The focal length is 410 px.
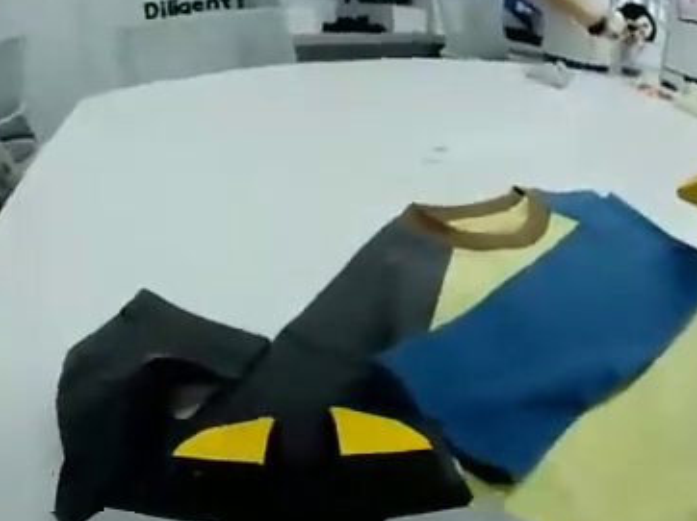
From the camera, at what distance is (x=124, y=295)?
228mm

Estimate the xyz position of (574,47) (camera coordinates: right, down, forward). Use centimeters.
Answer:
(92.9, -81.1, 127.6)

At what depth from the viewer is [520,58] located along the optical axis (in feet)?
6.292

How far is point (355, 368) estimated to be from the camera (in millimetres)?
191

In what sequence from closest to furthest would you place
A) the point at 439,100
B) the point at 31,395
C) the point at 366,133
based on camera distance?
the point at 31,395 < the point at 366,133 < the point at 439,100

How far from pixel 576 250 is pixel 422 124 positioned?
295mm

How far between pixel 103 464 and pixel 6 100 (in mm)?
1930

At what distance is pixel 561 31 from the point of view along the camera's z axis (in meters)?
1.292

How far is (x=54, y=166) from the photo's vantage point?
0.395m

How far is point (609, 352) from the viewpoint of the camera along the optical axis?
0.188 meters

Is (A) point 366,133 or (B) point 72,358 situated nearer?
(B) point 72,358

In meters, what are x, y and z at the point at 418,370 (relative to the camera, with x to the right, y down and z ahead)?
(0.034, 0.051, 0.185)

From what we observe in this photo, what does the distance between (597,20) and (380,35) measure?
1145 millimetres

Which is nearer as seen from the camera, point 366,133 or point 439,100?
point 366,133

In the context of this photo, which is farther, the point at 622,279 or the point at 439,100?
the point at 439,100

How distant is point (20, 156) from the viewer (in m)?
1.251

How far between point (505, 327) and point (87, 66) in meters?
2.468

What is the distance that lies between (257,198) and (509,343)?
9.01 inches

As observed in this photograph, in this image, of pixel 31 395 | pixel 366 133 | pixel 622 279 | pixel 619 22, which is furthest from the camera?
pixel 619 22

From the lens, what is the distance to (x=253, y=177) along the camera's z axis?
0.364 meters

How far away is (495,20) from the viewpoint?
198.4 cm

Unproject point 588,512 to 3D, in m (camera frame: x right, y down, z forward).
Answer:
(0.105, 0.107, 0.126)

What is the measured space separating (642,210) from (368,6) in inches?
103.17
